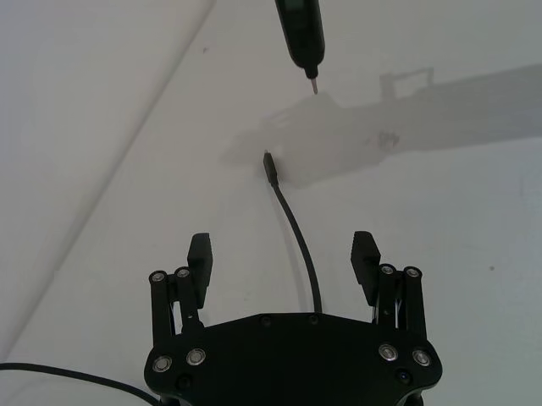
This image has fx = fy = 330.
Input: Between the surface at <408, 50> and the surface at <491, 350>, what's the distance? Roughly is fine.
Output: Just about 27 cm.
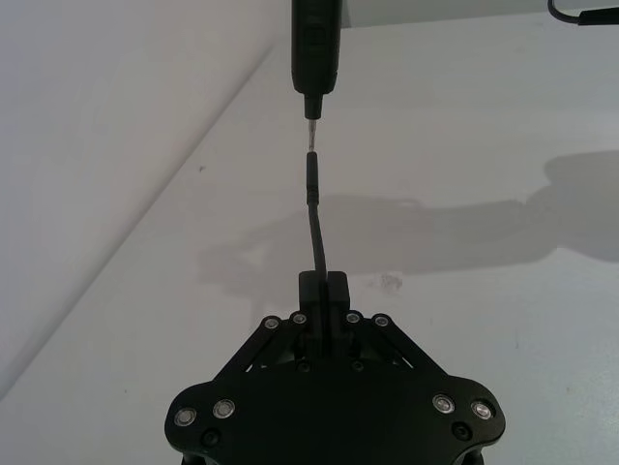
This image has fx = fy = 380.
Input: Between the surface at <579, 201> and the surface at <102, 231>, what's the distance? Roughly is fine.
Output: Just about 49 cm.
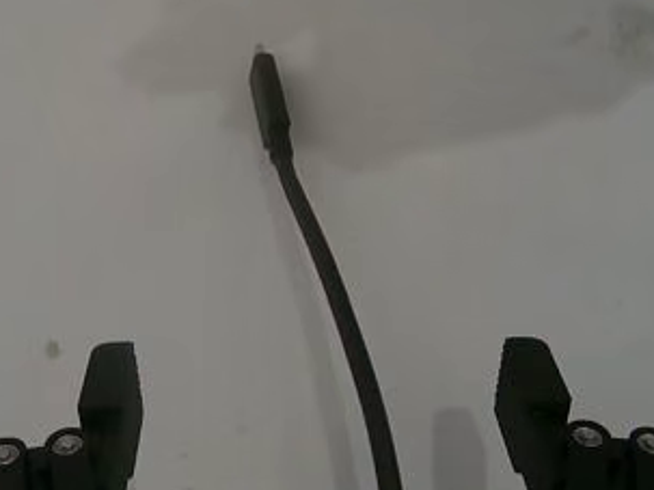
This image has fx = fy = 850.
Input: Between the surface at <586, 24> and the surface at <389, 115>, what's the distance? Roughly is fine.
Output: Just about 6 cm.
